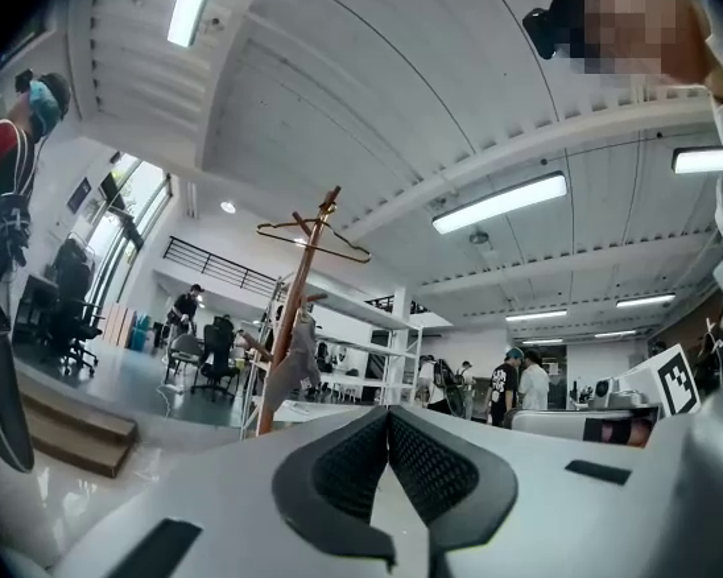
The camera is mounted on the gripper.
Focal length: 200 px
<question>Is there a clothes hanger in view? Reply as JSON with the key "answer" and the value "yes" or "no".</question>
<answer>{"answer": "yes"}</answer>
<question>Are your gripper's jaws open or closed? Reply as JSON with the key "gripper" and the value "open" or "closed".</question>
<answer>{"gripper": "closed"}</answer>
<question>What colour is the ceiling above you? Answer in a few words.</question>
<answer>White or light grey</answer>
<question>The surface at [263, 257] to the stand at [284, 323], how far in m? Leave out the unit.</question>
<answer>7.92</answer>
